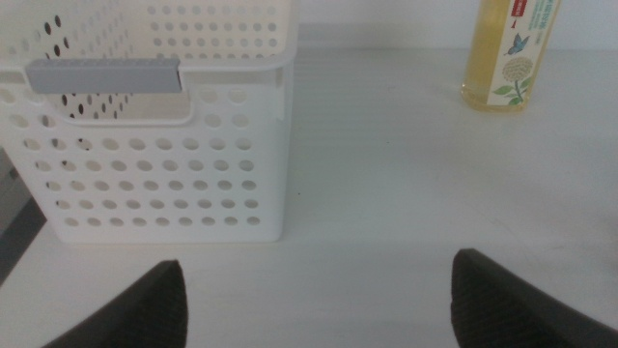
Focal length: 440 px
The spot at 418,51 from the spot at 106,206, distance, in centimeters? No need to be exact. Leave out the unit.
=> 48
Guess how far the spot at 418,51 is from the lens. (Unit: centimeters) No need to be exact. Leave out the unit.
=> 62
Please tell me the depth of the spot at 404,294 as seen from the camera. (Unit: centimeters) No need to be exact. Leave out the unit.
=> 27
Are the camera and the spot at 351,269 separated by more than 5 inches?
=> yes
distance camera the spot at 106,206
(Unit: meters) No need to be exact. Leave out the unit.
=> 0.28
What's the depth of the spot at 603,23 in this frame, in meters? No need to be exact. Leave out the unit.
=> 0.57
